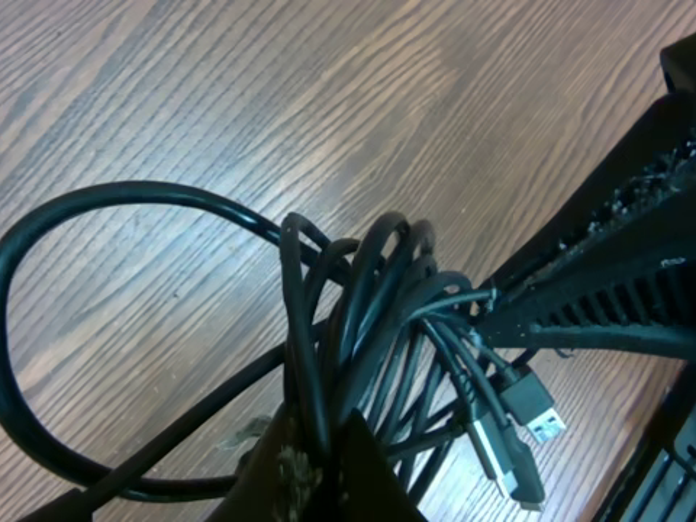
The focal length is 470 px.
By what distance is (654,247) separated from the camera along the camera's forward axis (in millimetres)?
111

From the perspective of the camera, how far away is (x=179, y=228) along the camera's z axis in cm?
29.7

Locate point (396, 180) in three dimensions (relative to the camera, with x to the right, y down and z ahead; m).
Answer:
(0.035, -0.058, 0.342)

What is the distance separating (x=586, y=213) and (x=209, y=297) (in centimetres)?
23.1

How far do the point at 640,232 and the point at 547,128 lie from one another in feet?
0.980

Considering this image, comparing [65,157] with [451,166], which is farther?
[451,166]

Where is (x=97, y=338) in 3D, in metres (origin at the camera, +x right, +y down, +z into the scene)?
(-0.151, 0.047, 0.278)

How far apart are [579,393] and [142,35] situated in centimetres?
40.4

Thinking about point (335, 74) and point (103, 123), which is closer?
point (103, 123)

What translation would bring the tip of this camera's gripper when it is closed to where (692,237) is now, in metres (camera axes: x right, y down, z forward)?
(0.080, -0.039, 0.010)

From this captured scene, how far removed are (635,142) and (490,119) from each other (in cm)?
25.7

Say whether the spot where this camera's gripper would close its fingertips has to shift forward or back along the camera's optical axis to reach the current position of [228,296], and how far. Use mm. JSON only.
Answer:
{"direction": "forward", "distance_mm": 207}

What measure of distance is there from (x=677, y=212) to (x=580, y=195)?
2.8 cm

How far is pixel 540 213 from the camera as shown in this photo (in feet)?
1.221

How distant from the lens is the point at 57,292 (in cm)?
27.4

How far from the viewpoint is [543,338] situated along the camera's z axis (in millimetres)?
145

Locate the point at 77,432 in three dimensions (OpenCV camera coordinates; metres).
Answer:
(-0.160, 0.102, 0.270)

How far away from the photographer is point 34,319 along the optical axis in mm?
270

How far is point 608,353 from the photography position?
1.231 ft

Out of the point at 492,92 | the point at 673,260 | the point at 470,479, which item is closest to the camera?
the point at 673,260

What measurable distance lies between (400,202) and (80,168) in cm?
21.2

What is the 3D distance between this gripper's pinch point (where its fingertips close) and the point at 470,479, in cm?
28.4

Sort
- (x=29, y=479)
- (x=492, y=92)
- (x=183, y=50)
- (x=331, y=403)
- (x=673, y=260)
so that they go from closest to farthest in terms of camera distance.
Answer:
(x=331, y=403) < (x=673, y=260) < (x=29, y=479) < (x=183, y=50) < (x=492, y=92)

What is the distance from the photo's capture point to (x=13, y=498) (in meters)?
0.258

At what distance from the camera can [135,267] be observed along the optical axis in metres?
0.288

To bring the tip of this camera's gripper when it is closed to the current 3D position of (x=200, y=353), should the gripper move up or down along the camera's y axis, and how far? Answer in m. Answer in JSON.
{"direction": "down", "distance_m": 0.024}

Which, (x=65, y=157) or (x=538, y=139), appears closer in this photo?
(x=65, y=157)
